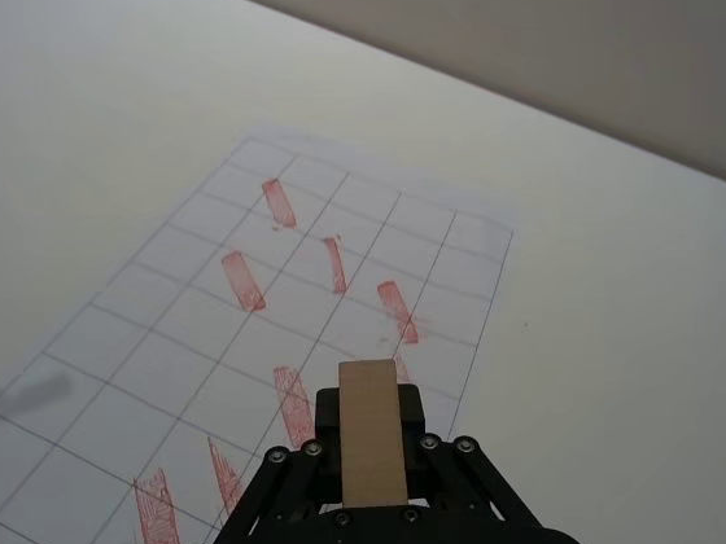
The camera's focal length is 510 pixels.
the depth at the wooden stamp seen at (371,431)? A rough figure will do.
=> Approx. 0.16 metres
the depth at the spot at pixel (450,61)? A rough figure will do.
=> Approx. 0.42 metres
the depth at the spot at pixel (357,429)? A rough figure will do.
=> Approx. 0.16 metres
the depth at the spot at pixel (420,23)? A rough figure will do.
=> Approx. 0.41 metres
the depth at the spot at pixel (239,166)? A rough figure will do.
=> Approx. 0.34 metres
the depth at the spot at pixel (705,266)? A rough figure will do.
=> Approx. 0.33 metres
